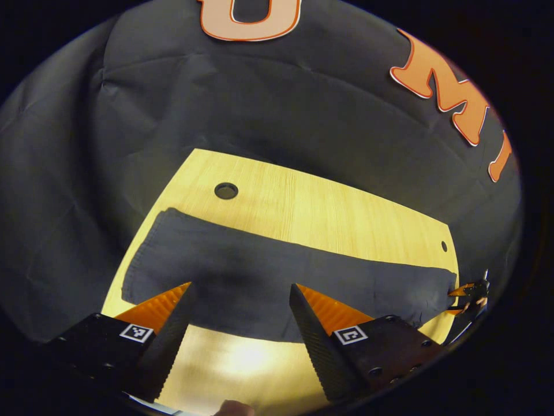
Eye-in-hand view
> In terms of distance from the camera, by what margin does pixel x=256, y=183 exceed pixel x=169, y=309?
14.1 inches
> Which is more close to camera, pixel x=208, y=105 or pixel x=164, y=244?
Pixel x=164, y=244
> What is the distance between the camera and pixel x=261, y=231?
14.0 inches
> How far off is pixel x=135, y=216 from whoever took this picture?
24.7 inches
